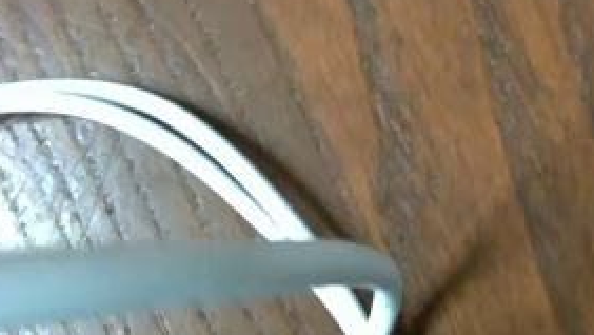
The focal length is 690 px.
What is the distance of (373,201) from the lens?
0.098 meters

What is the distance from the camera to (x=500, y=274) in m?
0.096

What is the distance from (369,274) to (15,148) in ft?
0.172

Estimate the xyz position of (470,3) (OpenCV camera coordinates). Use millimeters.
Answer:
(25, -24, 99)

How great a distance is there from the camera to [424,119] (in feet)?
0.321

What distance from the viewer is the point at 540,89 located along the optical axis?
3.83 inches

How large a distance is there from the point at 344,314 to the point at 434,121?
0.031 m

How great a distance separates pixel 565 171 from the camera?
3.79 inches

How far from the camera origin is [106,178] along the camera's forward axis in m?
0.100

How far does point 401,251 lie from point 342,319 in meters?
0.013

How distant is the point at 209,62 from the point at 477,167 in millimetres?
41

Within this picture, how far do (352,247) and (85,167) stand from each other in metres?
0.039

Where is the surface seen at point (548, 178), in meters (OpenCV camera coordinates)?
(0.037, 0.001, 0.096)

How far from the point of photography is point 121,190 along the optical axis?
0.100m

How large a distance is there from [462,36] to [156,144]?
4.6cm

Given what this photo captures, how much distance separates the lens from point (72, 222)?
0.100 m

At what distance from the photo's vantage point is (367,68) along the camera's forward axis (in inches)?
3.89

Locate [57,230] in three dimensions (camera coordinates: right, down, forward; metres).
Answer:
(-0.033, 0.009, 0.100)
